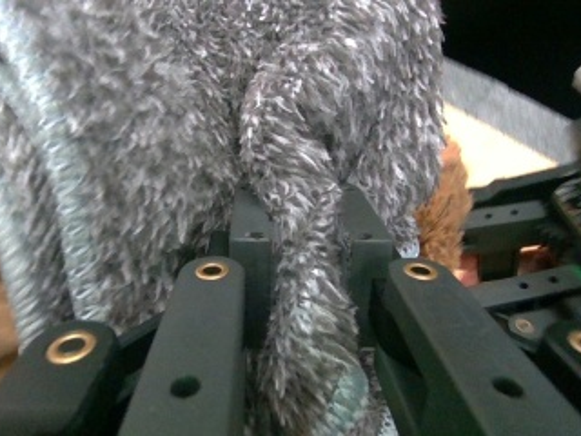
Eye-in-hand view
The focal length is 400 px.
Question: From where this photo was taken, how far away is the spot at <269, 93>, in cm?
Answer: 9.4 cm

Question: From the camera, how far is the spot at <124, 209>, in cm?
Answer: 8.9 cm

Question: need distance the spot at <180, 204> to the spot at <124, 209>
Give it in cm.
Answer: 1.3 cm

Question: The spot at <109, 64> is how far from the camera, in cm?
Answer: 8.6 cm

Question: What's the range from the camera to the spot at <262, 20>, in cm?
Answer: 10.1 cm

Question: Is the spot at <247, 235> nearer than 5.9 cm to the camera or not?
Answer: nope

